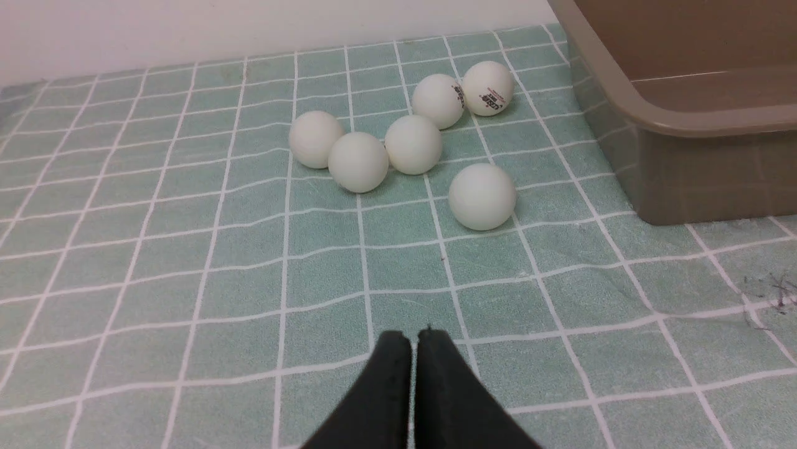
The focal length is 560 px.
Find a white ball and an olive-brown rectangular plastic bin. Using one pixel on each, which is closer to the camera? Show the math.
White ball: at (482, 195), depth ≈ 32.0 cm
Olive-brown rectangular plastic bin: at (685, 63), depth ≈ 45.3 cm
Depths: 32.0 < 45.3
Answer: white ball
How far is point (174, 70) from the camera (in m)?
0.52
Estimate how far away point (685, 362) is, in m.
0.26
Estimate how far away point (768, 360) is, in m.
0.26
